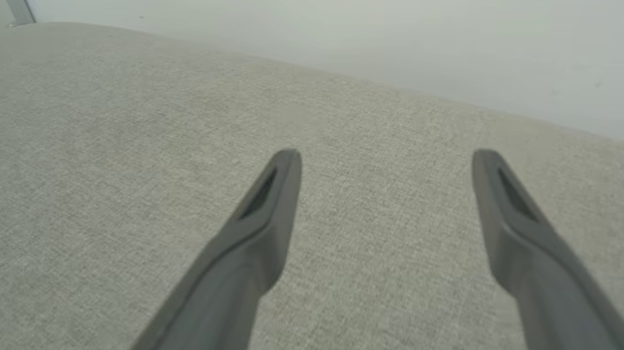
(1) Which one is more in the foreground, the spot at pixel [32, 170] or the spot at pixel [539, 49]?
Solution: The spot at pixel [32, 170]
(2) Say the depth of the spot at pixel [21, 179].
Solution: 277 mm
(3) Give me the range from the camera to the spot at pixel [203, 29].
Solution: 664 mm
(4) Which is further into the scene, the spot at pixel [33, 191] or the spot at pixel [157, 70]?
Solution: The spot at pixel [157, 70]
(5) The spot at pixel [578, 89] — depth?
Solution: 405 mm
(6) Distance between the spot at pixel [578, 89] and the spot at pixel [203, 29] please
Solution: 526 mm
